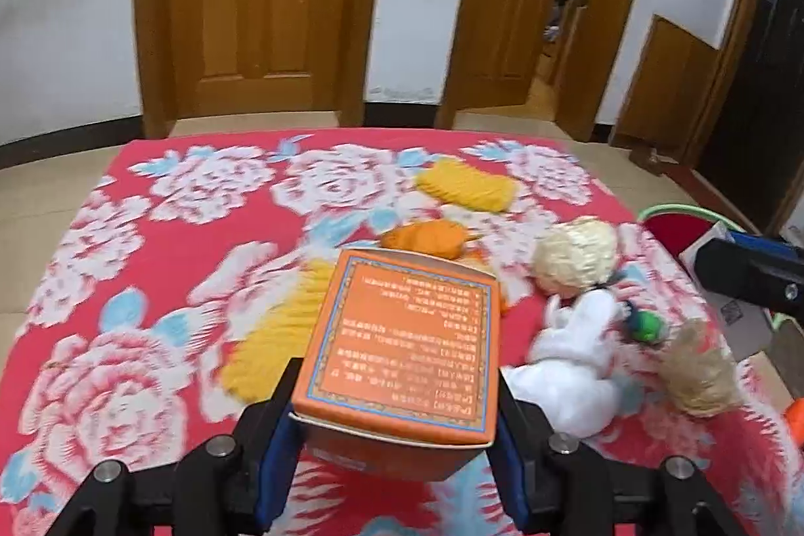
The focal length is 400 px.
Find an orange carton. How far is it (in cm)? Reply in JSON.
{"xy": [396, 385], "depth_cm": 8.4}
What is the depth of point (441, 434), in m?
0.078
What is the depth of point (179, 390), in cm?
18.2
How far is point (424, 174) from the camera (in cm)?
35.4
